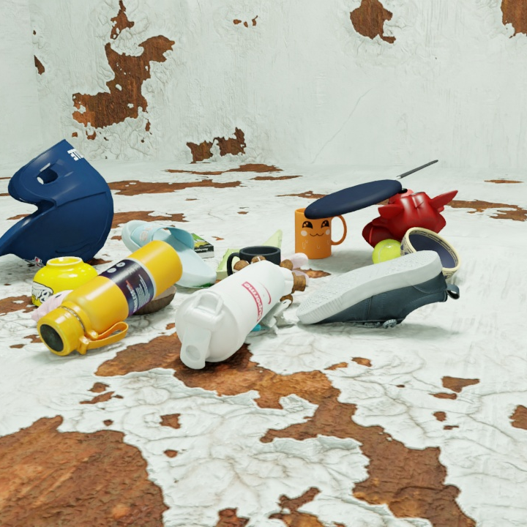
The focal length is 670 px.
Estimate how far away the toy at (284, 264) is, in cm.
108.8
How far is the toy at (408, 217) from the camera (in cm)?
131.1
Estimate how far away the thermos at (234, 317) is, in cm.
92.9
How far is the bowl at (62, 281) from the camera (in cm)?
114.3
